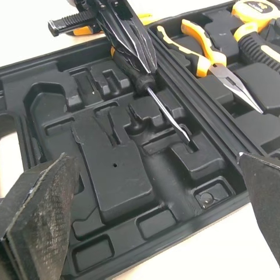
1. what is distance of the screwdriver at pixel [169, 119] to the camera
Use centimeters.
19cm.
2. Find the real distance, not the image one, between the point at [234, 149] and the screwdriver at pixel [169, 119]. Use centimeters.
6cm.
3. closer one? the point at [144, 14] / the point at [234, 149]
The point at [234, 149].
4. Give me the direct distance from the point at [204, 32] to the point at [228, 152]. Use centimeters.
16cm.
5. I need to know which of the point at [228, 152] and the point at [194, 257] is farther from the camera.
The point at [228, 152].
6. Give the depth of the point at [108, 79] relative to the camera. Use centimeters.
24cm.
